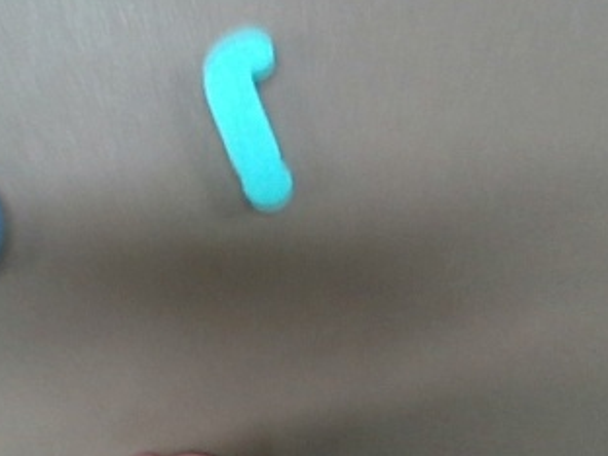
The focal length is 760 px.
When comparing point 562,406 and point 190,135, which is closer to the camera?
point 190,135

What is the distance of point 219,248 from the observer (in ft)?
0.502

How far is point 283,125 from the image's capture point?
0.501ft

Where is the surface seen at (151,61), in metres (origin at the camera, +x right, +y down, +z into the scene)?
(-0.030, -0.033, 0.147)

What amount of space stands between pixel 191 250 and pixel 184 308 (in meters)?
0.012

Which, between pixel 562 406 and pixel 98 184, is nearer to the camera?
pixel 98 184

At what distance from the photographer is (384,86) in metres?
0.156

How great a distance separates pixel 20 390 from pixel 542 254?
11.3cm

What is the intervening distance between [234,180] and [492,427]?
0.254ft

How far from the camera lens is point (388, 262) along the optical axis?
16.0 cm

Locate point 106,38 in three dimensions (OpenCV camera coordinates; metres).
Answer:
(-0.039, -0.037, 0.145)

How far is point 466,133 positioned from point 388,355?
0.161ft

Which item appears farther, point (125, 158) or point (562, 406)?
point (562, 406)

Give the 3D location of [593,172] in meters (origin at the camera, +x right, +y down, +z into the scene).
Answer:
(0.060, -0.012, 0.165)

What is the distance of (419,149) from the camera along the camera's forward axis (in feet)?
0.519

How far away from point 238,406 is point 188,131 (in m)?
0.058

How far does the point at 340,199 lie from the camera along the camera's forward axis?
0.513ft

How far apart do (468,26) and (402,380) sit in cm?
7.5

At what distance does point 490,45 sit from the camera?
159mm

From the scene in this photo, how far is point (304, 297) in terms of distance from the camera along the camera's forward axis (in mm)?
157

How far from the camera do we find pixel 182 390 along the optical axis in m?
0.155
